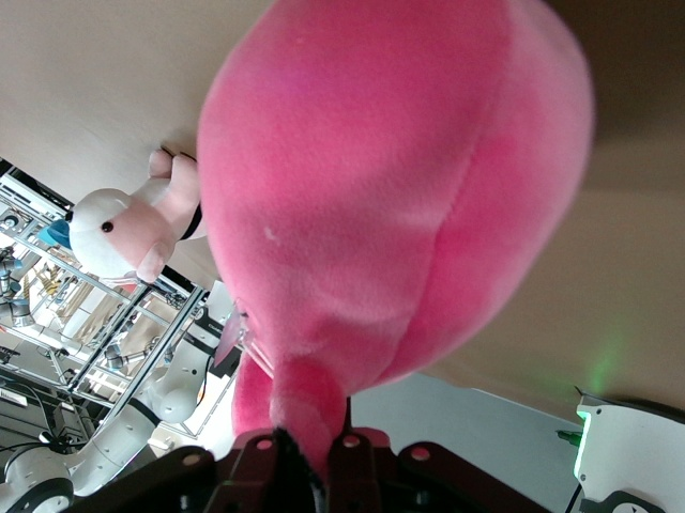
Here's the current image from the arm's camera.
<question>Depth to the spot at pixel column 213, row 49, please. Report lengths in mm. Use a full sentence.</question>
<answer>The distance from the camera to the spot at pixel column 213, row 49 is 291 mm.</answer>
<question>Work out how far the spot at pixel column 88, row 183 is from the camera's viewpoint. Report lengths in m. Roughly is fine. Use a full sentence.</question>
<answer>The range from the camera to the spot at pixel column 88, row 183 is 1.04 m.</answer>
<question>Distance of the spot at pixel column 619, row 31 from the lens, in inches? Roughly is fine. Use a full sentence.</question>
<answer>The spot at pixel column 619, row 31 is at a depth of 6 in.</answer>
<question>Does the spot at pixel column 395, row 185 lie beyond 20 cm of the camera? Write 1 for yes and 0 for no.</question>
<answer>0</answer>
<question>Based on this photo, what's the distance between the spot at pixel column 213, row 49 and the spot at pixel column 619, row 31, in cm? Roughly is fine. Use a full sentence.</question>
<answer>The distance separating the spot at pixel column 213, row 49 and the spot at pixel column 619, row 31 is roughly 25 cm.</answer>
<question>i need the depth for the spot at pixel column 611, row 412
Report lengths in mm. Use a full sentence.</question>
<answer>The depth of the spot at pixel column 611, row 412 is 463 mm.</answer>
